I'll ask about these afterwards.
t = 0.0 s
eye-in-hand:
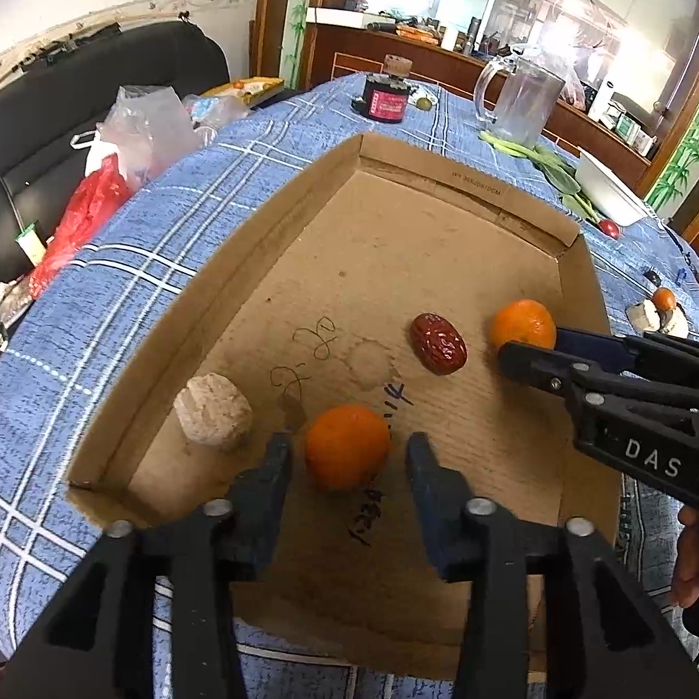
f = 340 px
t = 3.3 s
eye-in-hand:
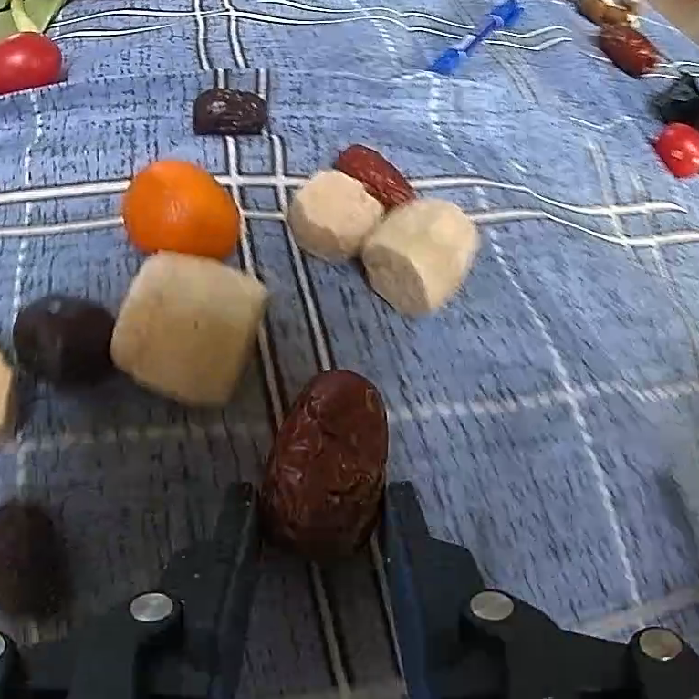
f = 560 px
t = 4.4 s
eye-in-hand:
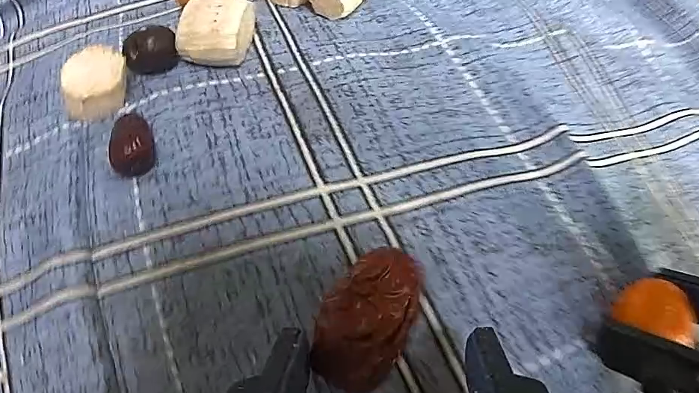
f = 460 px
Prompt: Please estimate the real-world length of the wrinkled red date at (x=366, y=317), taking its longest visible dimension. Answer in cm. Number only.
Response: 4.4

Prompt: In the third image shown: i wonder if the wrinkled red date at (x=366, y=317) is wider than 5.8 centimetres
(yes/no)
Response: no

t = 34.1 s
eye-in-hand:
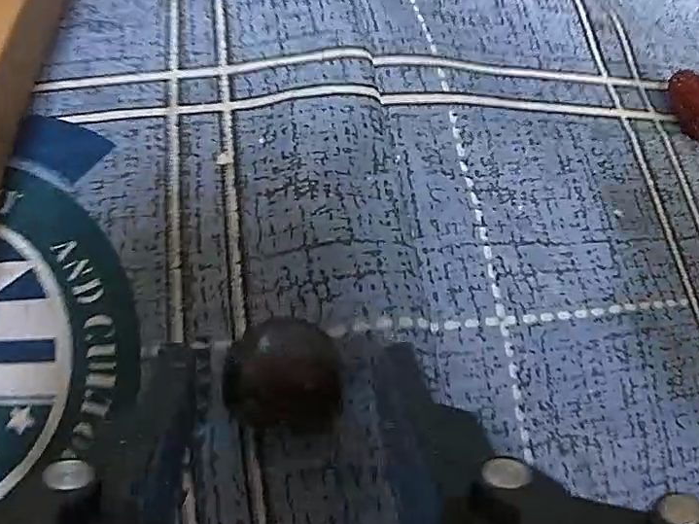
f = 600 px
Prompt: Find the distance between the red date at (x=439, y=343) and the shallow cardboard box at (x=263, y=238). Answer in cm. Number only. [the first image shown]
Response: 10.5

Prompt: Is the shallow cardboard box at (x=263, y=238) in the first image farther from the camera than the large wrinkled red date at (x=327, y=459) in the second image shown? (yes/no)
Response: yes

